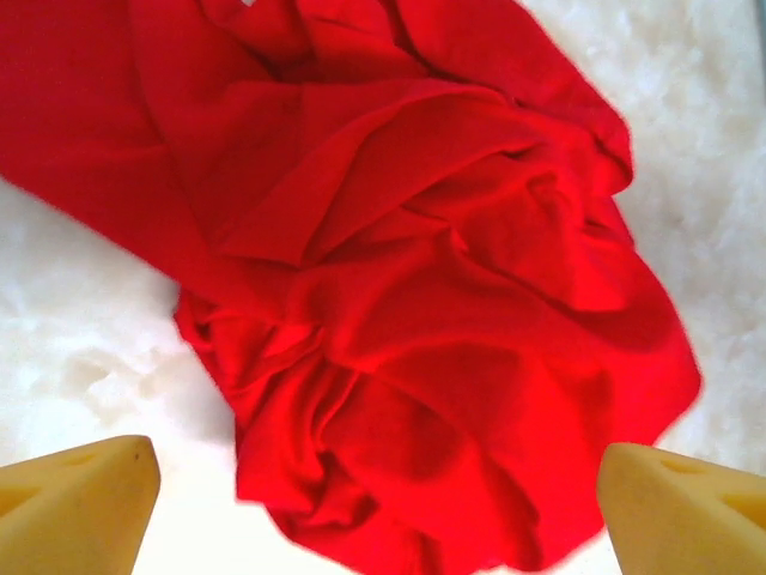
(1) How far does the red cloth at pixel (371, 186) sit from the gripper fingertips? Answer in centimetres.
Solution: 9.3 cm, roughly.
